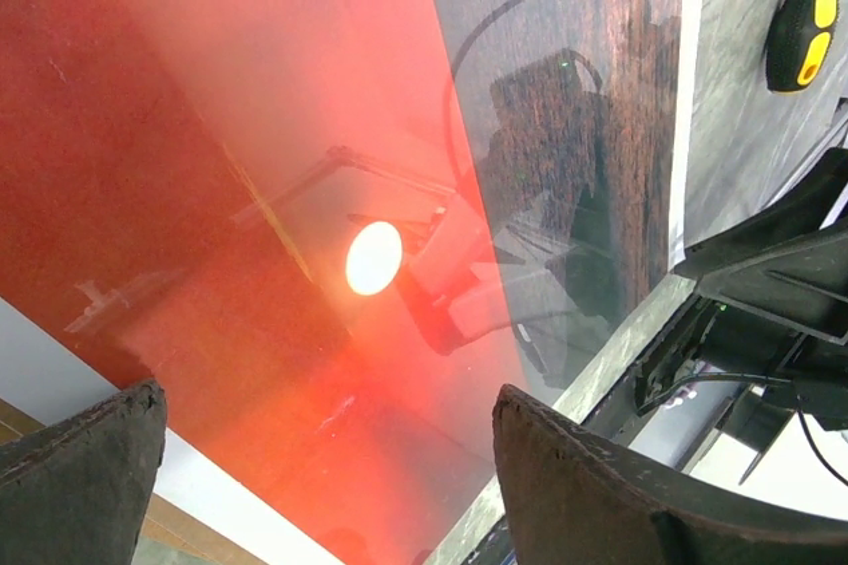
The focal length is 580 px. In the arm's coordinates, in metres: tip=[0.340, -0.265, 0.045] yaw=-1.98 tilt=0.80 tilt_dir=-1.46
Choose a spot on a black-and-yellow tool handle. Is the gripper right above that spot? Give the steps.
Black-and-yellow tool handle: pixel (801, 32)
Where the gripper would land: (262, 347)
Error right in the picture ≈ 0.353 m
Error up in the picture ≈ 0.073 m
Picture right, in the arm's axes = (cos(yaw), sin(yaw)) = (cos(-1.98), sin(-1.98)) = (-0.398, -0.917)
Picture up, in the arm's axes = (-sin(yaw), cos(yaw)) = (0.917, -0.398)
Move = error right × picture right + error up × picture up = 0.353 × (-0.398, -0.917) + 0.073 × (0.917, -0.398) = (-0.074, -0.353) m
New position = tip + move = (0.340, -0.265) + (-0.074, -0.353) = (0.266, -0.618) m
Length of the move = √((-0.074)² + (-0.353)²) = 0.361 m
Lined up (within 0.02 m)? 0.361 ≥ 0.02, so no
